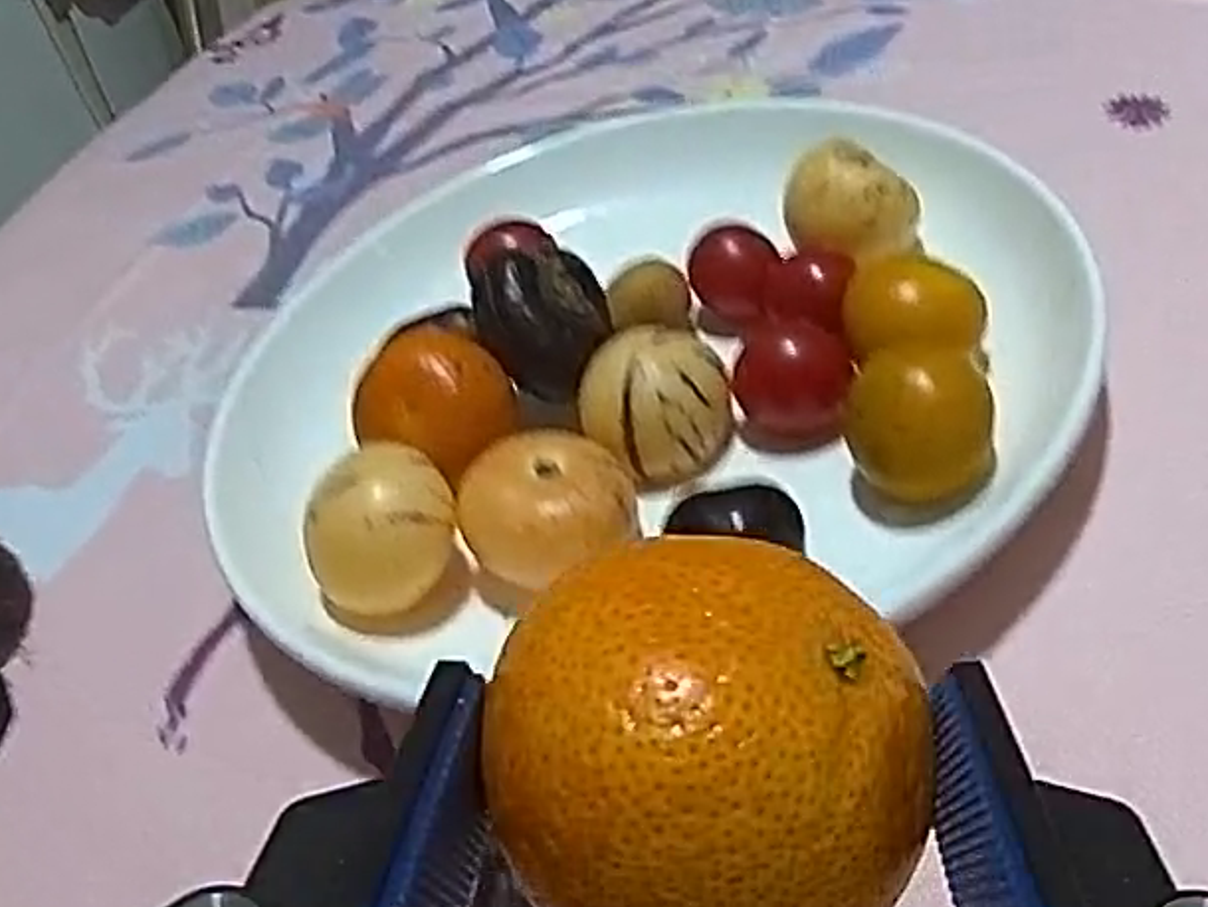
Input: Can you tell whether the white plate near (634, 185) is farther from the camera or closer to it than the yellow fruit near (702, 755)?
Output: Farther
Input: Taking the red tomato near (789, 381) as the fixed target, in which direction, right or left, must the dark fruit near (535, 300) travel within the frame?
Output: Right
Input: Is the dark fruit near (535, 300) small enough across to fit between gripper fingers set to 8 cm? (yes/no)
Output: Yes
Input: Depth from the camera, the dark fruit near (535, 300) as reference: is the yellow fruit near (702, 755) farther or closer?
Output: Closer
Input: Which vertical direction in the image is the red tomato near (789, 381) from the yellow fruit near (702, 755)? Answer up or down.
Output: Up
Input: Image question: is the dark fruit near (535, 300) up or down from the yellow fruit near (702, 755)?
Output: Up
